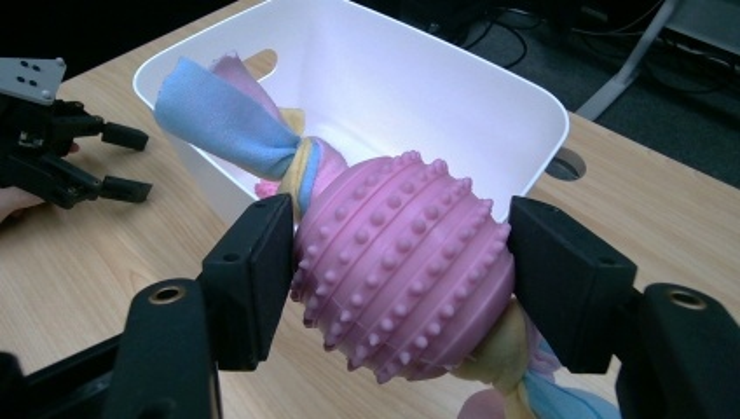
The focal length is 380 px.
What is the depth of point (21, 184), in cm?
30.6
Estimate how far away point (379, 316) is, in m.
0.08
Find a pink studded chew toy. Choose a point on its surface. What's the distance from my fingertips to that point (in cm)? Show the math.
Where the fingertips would meet: pixel (399, 231), depth ≈ 11.2 cm
Pink studded chew toy: pixel (402, 287), depth ≈ 8.2 cm
Forward = object depth − fingertip depth = 8.2 − 11.2 = -3.0 cm
Right of the fingertips ≈ -0.2 cm
Down from the fingertips ≈ 1.0 cm
Total distance = √(forward² + right² + down²) = √((-3.0)² + (-0.2)² + 1.0²) = 3.2 cm
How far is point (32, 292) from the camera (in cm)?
32.3
